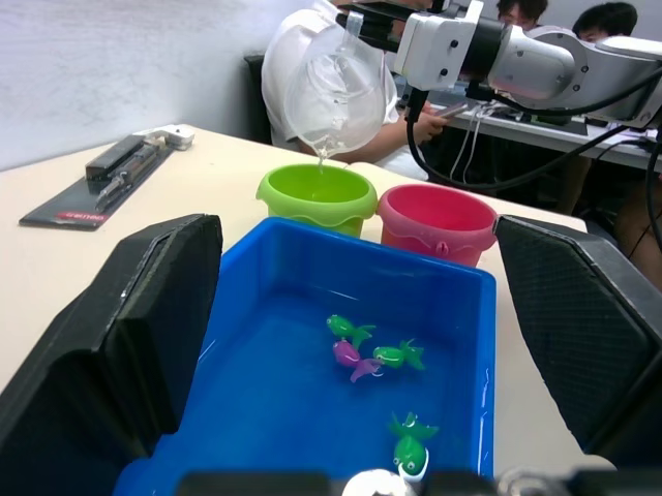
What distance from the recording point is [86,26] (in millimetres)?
665

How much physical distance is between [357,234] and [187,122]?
67.0 centimetres

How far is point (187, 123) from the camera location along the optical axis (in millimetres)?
900

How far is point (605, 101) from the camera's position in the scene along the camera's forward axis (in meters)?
0.30

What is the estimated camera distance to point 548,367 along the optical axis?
7.8 cm

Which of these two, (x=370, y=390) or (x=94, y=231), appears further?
(x=94, y=231)

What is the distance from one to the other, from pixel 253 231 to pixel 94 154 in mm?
502

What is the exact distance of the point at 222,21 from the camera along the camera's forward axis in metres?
0.92

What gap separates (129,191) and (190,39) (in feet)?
1.55

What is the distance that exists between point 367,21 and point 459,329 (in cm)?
26.1

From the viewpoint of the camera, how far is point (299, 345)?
0.32m

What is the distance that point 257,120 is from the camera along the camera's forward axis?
111.4cm

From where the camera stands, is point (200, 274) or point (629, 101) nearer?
point (200, 274)

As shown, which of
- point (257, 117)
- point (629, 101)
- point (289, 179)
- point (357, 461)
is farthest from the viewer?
point (257, 117)

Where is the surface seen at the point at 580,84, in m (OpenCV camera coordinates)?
(0.194, -0.125, 0.308)

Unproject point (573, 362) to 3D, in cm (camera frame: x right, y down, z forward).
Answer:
(4.2, 2.0, 7.0)

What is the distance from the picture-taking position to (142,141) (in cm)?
66.9
